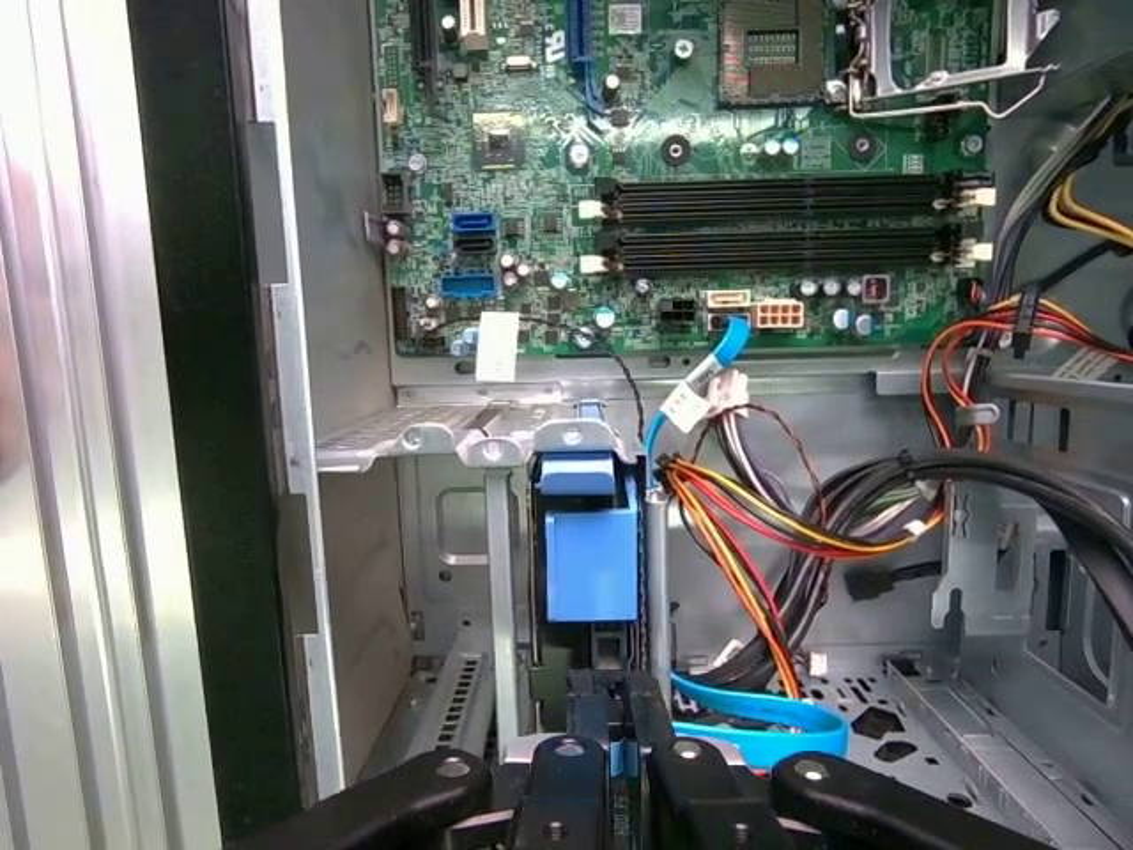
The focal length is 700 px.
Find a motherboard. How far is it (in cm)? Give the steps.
Pixel: (634, 172)
Edge pixels: (381, 177), (986, 177)
Span in the image = 986 - 381 = 605 px
Real span ≈ 24.1 cm
Depth = focal length · real span / span in the image = 700 · 24.1 / 605 = 27.9 cm
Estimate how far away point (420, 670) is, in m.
0.319
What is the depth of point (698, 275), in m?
0.290
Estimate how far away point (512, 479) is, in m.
0.167
